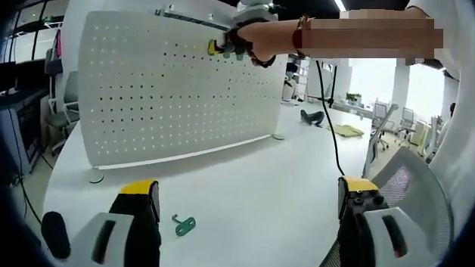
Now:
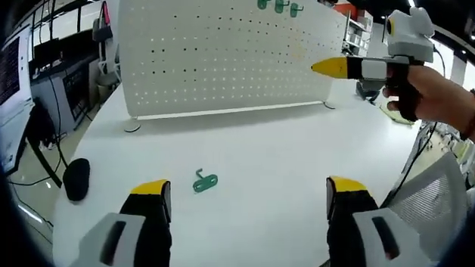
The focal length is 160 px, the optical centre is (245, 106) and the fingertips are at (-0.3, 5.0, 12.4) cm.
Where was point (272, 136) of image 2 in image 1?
[233, 174]
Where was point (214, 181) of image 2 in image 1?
[192, 223]
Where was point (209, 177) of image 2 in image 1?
[187, 220]
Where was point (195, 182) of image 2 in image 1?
[177, 227]
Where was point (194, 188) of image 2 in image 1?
[177, 233]
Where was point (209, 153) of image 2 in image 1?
[181, 198]
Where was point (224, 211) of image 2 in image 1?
[211, 249]
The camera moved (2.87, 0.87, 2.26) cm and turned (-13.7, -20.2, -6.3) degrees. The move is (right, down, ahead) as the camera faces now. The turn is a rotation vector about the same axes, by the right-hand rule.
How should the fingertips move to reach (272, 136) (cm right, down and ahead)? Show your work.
In image 1: (233, 174)
Lens distortion: too large to triangulate
Depth ~ 38.3 cm
Right of the camera ~ 6.6 cm
Down from the camera ~ 7.3 cm
Offset = (right, down, depth) - fingertips = (6.6, 7.3, 38.3) - (-0.3, 5.0, 12.4) = (6.9, 2.3, 25.9) cm
Between the fingers? no
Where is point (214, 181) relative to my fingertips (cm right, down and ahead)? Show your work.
In image 1: (192, 223)
Lens distortion: too large to triangulate
Depth ~ 23.6 cm
Right of the camera ~ -5.1 cm
Down from the camera ~ 12.0 cm
Offset = (right, down, depth) - fingertips = (-5.1, 12.0, 23.6) - (-0.3, 5.0, 12.4) = (-4.8, 7.0, 11.2) cm
Between the fingers? no
